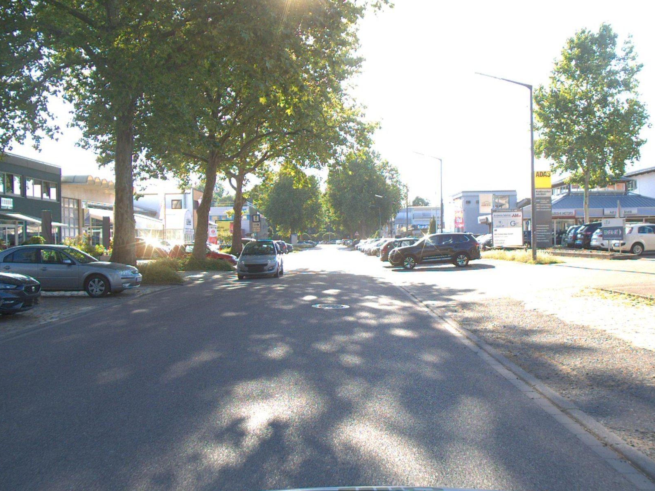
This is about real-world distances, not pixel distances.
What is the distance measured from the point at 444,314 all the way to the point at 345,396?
7.23 m

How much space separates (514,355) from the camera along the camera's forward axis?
29.2 ft

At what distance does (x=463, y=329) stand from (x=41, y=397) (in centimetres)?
684

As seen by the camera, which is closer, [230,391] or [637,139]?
[230,391]

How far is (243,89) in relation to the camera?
1649cm

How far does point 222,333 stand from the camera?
10948 millimetres

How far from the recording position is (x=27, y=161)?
142 feet

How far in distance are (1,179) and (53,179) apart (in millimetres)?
4556

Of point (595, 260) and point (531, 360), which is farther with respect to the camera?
point (595, 260)

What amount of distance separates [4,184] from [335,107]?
2046 cm

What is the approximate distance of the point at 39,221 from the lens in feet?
132

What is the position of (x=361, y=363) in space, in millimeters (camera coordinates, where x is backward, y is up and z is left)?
(-8448, -1437, -438)

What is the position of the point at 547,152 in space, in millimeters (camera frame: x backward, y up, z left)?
(-43228, 5872, -14578)

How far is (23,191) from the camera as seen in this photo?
47.5 meters

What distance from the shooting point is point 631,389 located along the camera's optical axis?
6.60 metres

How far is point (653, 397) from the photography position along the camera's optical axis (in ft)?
20.5

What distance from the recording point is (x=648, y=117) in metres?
40.7

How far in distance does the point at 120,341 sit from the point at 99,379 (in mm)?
3107

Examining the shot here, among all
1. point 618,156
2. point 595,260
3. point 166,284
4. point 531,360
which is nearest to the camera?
point 531,360

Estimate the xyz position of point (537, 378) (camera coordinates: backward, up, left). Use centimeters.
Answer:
(-740, -143, -238)

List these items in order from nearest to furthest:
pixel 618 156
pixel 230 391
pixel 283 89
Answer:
pixel 230 391, pixel 283 89, pixel 618 156

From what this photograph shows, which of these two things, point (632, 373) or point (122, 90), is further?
point (122, 90)

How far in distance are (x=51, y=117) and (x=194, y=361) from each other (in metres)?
24.7
